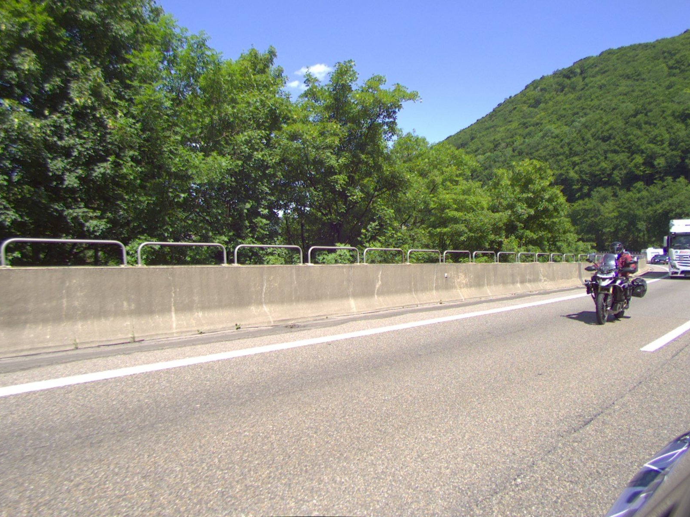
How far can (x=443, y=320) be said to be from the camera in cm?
979

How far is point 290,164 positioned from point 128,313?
39.8ft

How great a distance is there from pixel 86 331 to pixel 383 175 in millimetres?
15276

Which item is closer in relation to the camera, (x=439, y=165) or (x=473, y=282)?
(x=473, y=282)

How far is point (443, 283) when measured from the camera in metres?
13.5

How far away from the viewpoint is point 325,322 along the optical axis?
30.0ft

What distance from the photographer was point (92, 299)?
643 centimetres

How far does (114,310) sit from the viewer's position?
21.8 feet

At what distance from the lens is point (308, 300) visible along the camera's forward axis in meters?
9.60

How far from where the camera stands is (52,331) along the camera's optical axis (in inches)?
236

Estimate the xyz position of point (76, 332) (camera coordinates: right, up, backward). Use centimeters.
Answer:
(-405, -108, -620)

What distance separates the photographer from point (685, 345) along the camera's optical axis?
7409 mm

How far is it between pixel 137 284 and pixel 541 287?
54.3 feet

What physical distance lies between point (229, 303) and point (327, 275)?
104 inches

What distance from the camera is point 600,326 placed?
923 cm

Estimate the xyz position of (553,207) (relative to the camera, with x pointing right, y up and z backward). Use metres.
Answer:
(14.96, 3.51, -31.89)

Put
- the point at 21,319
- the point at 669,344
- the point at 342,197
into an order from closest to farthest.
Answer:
the point at 21,319 < the point at 669,344 < the point at 342,197

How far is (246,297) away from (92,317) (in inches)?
111

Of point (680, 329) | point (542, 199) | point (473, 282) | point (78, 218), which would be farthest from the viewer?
point (542, 199)

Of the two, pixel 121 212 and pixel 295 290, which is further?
pixel 121 212

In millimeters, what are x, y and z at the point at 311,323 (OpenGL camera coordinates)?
(-711, -1317, -9029)

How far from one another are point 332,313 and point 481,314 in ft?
12.2

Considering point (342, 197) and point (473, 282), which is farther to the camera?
point (342, 197)
